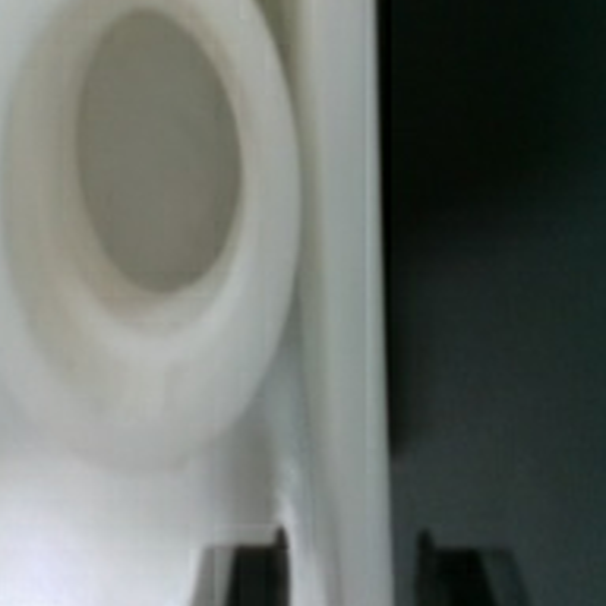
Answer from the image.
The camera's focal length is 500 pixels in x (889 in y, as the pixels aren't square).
depth reading for point [531, 427] = 10 centimeters
point [55, 544] depth from viewpoint = 8 centimeters
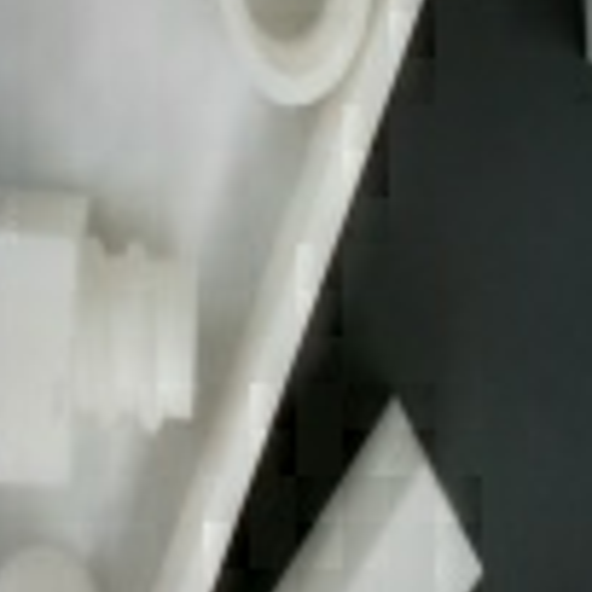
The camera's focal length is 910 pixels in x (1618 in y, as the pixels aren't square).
depth reading for point [136, 374] = 20 centimeters
point [420, 507] depth from viewpoint = 21 centimeters
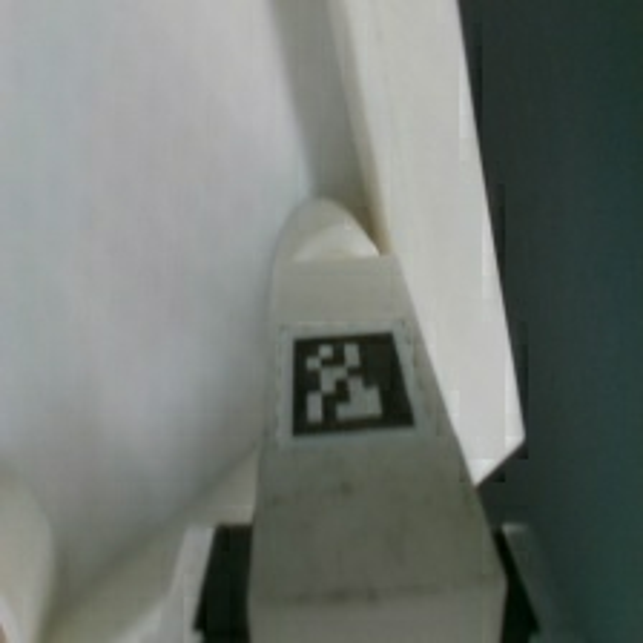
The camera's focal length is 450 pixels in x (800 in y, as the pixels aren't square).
depth reading for point [325, 159] = 14 centimeters
point [515, 348] depth from viewpoint = 17 centimeters
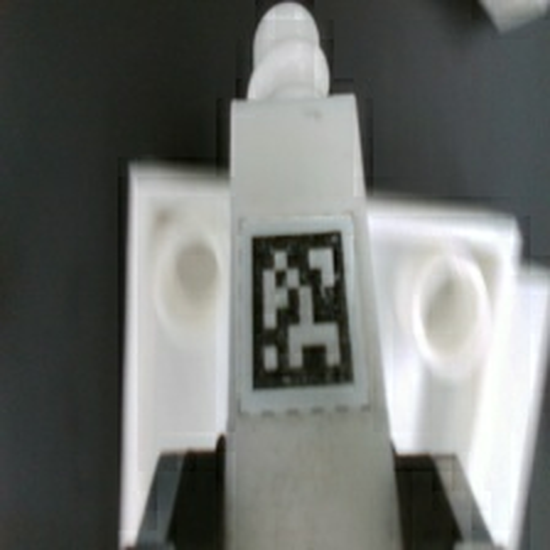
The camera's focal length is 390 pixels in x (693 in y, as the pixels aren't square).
depth reading for point [531, 278] = 21 centimeters
point [411, 435] depth from viewpoint = 21 centimeters
